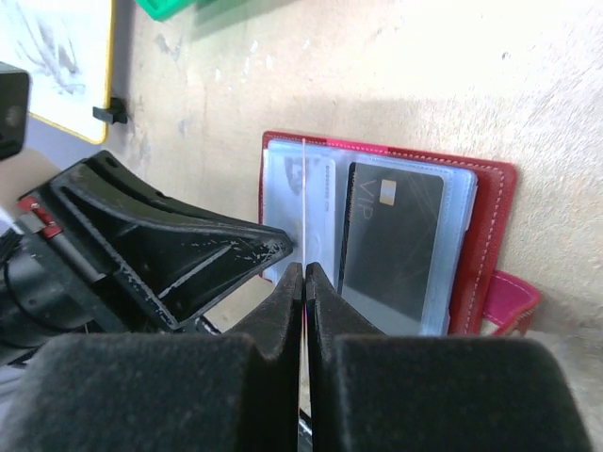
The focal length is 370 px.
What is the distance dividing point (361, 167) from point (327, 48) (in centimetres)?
7.3

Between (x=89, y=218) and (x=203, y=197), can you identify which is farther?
(x=203, y=197)

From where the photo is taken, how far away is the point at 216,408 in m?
0.031

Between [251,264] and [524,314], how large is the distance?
0.142 meters

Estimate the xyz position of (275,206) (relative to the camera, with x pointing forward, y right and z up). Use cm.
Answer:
(23.9, -2.1, 1.6)

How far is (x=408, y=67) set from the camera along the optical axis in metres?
0.165

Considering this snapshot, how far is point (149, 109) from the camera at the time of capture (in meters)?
0.420

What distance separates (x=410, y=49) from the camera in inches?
6.43

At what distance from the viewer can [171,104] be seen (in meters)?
0.369

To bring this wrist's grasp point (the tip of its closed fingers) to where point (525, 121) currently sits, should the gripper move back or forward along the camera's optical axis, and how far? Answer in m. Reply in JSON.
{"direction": "back", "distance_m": 0.018}

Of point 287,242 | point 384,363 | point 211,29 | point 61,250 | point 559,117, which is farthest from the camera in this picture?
point 211,29

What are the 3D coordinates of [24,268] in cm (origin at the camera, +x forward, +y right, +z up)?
(18.8, -14.6, -1.9)

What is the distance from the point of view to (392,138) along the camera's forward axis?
17.6 cm

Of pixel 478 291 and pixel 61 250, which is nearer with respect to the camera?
pixel 478 291

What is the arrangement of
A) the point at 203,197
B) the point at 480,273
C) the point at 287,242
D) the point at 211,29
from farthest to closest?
the point at 203,197 → the point at 211,29 → the point at 287,242 → the point at 480,273

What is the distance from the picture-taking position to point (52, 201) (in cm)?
16.7

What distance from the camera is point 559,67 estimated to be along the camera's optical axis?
0.122 metres

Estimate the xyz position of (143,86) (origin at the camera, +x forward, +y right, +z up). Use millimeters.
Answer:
(424, -190, 168)

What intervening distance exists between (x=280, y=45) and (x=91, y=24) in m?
0.324

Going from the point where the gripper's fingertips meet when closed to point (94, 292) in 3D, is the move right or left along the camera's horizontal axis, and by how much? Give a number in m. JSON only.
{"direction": "left", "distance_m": 0.104}

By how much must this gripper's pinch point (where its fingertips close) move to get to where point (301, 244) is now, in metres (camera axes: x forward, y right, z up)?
(0.075, -0.002, 0.008)

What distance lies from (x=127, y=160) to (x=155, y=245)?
36.0 cm

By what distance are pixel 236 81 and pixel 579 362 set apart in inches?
10.29

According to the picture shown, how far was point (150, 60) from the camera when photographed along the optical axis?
1.319 ft

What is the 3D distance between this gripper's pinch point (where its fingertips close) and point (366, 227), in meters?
0.048

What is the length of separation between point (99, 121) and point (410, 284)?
1.532 ft

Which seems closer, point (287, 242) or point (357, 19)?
point (357, 19)
